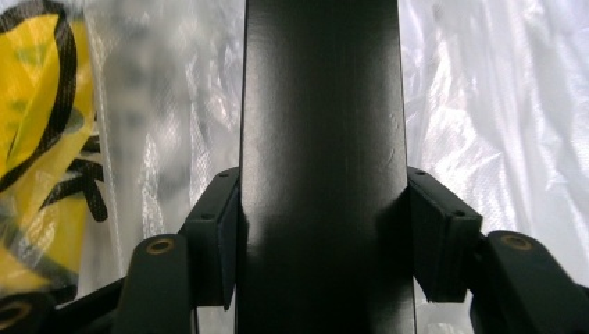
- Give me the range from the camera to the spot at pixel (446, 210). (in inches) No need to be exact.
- Maybe 3 inches.
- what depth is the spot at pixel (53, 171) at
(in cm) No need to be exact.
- About 11 centimetres.
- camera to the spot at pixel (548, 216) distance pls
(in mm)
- Roughly 133 millimetres from the viewpoint.
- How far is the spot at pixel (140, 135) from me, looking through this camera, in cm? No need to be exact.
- The camera is 12 centimetres from the spot at pixel (140, 135).
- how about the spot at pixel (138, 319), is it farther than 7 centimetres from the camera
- Nope.
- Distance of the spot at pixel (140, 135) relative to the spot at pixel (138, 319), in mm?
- Estimated: 93 millimetres.
